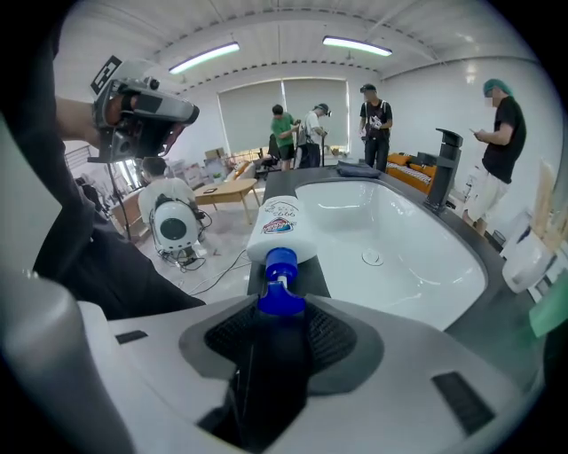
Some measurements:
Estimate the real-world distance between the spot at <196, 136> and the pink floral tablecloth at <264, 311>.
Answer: Not in view
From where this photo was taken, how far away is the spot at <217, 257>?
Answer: 1.23 meters
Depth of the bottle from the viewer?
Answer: 0.14 meters
